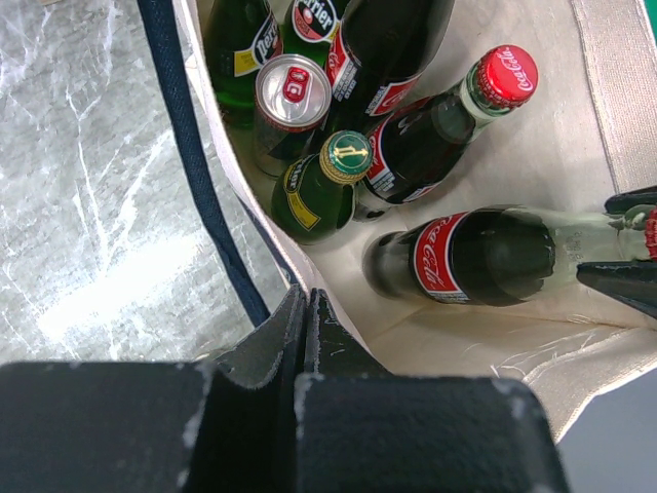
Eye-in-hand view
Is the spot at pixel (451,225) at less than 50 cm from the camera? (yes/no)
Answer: Yes
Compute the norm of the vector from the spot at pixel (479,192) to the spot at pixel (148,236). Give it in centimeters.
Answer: 29
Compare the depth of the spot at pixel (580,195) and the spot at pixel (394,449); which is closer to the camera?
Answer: spot at pixel (394,449)
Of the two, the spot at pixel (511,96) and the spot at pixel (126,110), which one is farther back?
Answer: spot at pixel (126,110)
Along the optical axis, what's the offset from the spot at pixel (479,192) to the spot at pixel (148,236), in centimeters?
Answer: 7
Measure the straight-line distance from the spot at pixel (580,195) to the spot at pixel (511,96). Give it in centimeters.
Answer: 8
